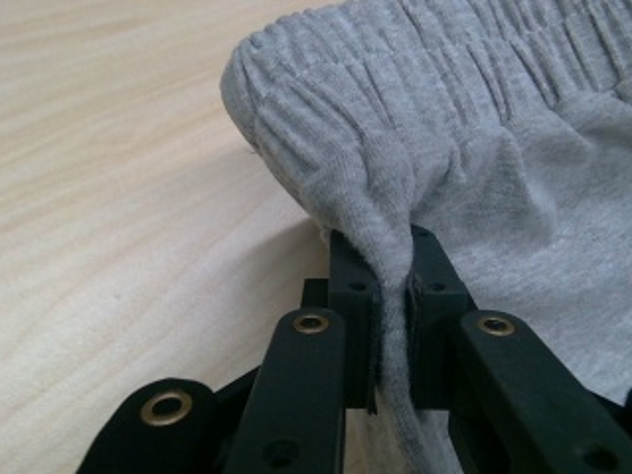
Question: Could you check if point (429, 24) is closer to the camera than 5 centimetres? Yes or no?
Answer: no

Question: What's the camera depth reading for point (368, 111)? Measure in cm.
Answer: 10.1

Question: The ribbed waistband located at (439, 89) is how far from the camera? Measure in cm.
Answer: 10.9

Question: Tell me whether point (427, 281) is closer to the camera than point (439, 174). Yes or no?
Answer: yes

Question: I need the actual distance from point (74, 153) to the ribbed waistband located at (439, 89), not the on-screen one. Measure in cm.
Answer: 14.2

